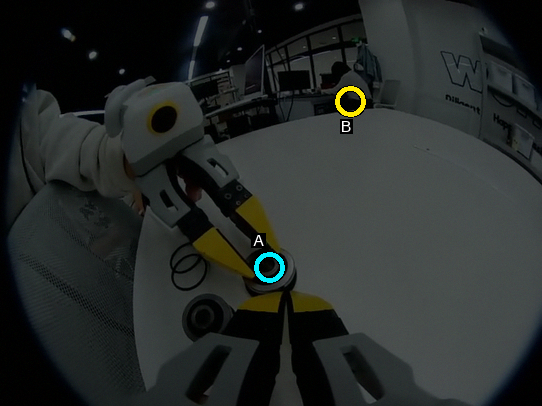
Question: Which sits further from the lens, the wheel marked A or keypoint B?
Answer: keypoint B

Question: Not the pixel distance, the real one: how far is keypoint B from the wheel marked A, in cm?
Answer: approximately 213.2 cm

